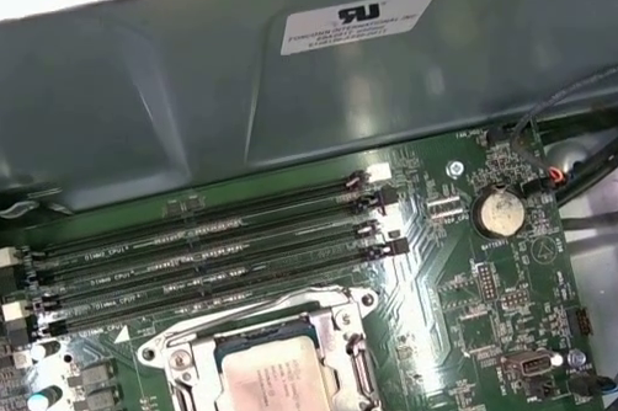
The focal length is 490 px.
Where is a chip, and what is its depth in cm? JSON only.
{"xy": [275, 385], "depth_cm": 19.7}
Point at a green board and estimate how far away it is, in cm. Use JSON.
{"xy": [472, 299], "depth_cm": 21.4}
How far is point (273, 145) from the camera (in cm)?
17.9
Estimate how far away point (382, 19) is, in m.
0.099
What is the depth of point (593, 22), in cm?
13.1
